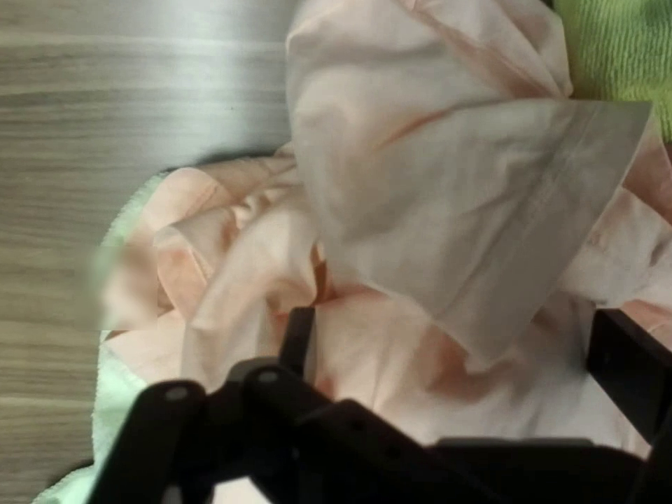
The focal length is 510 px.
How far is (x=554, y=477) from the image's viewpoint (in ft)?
0.281

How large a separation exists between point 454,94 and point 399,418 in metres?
0.104

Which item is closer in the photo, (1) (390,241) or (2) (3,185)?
(1) (390,241)

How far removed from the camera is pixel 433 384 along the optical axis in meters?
0.160

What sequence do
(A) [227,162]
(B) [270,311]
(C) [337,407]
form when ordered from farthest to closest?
(A) [227,162], (B) [270,311], (C) [337,407]

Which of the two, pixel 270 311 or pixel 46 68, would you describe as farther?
pixel 46 68

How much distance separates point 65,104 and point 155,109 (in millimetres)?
38

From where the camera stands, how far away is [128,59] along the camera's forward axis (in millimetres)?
217

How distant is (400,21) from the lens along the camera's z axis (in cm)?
17.3

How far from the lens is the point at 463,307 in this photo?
0.497 feet

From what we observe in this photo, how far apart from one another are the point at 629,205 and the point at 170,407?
0.138 metres

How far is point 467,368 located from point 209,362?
0.087m

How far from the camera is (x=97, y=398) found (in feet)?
0.794

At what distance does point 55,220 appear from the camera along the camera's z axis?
24.0cm

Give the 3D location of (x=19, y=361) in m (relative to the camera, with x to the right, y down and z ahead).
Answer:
(-0.159, 0.055, 0.265)

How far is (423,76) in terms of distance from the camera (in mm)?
166

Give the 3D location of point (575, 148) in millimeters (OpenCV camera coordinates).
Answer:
(72, -31, 151)

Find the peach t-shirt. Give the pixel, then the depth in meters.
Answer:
(425, 161), 0.157 meters
